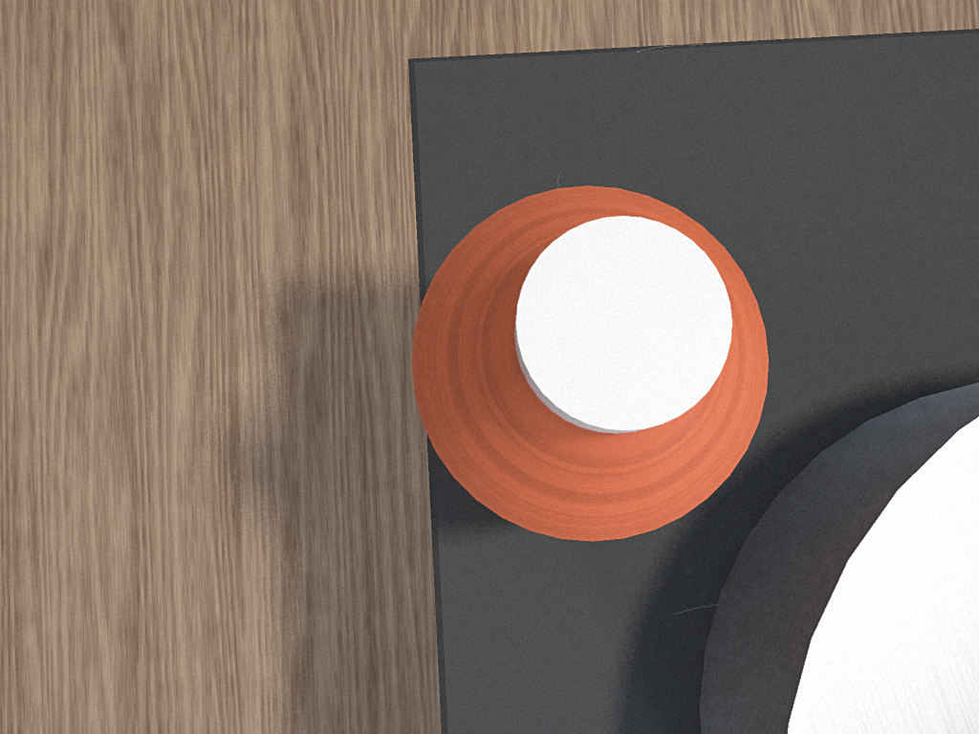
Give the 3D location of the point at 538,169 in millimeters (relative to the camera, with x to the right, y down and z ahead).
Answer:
(15, -59, 378)

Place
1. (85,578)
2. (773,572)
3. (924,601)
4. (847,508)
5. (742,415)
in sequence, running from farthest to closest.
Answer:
(85,578)
(924,601)
(773,572)
(847,508)
(742,415)

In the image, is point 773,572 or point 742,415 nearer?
point 742,415

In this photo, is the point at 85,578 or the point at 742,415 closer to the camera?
the point at 742,415

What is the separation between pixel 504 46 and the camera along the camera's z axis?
1164mm

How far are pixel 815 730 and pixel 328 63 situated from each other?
92.3cm

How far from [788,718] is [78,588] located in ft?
3.203

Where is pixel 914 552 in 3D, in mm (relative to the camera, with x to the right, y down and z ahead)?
(123, 54, 363)

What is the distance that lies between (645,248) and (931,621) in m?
0.231

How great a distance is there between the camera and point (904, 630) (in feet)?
1.185

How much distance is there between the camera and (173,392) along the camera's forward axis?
113.7 centimetres

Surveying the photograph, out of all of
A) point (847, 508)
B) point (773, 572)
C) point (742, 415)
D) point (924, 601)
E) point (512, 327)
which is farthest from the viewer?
point (924, 601)

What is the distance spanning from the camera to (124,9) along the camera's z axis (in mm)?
1167

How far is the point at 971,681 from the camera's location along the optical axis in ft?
1.181

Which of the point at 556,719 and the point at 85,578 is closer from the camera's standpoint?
the point at 556,719

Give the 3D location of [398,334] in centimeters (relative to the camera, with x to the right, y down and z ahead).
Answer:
(-8.3, -3.0, 114.1)

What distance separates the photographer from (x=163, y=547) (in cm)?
112.5

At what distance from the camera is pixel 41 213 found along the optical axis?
1.151m

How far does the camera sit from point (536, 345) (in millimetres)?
175

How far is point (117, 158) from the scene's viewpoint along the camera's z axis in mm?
1155

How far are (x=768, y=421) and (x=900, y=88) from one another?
0.109 meters

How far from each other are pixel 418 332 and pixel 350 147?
37.38 inches
